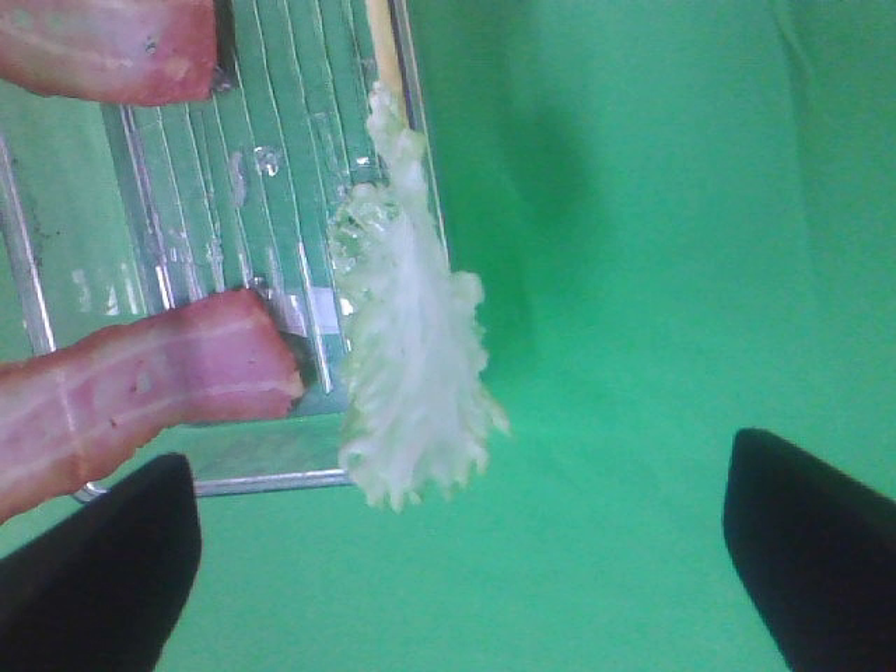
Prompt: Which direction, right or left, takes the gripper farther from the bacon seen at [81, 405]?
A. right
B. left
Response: A. right

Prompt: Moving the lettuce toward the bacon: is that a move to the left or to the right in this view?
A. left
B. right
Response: A. left

